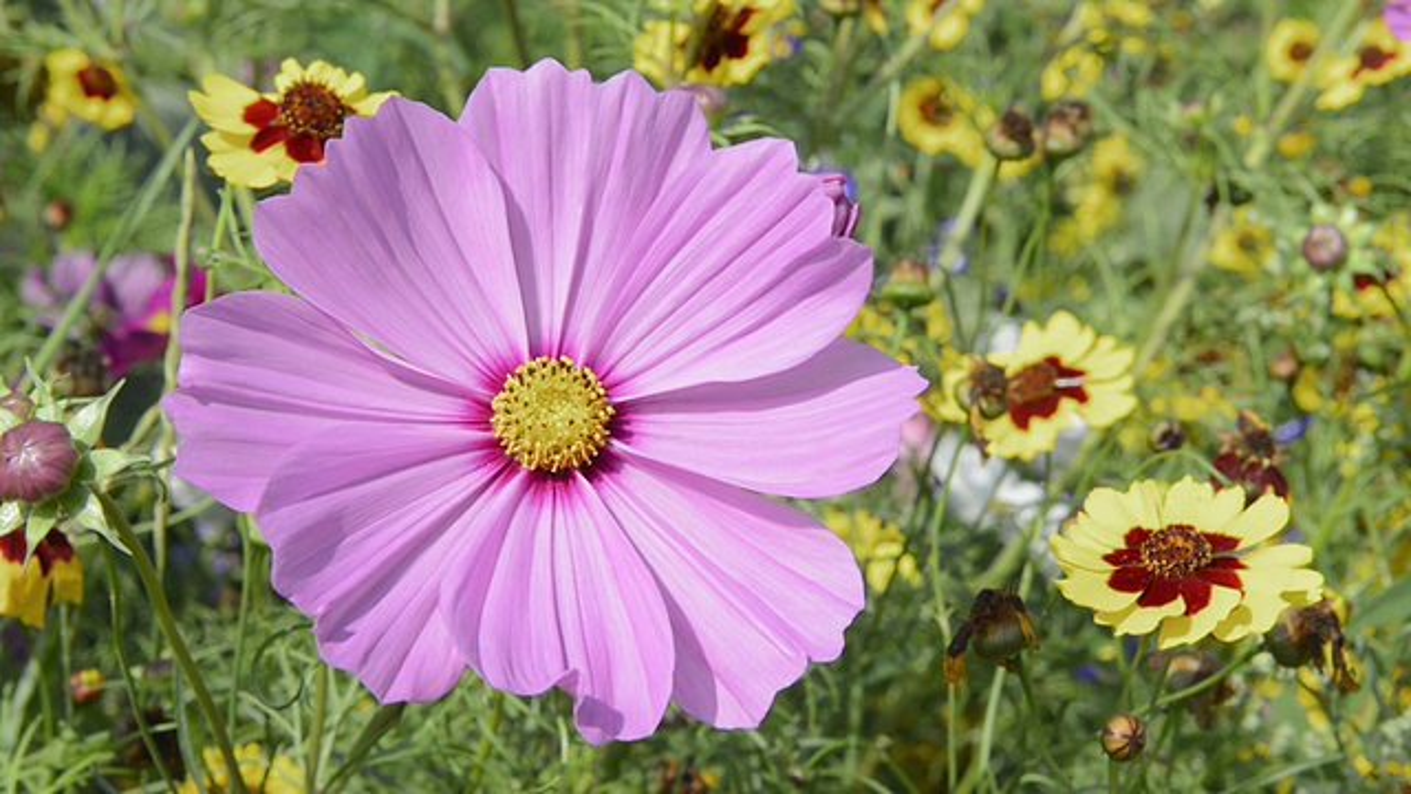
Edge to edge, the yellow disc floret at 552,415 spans 13 millimeters.
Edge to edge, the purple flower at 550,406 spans 72 millimeters.
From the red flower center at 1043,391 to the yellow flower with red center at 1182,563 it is 63 millimeters.
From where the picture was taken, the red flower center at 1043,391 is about 329 millimeters away.
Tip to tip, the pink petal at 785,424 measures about 33 millimeters.
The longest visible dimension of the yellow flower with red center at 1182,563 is 31 millimeters.
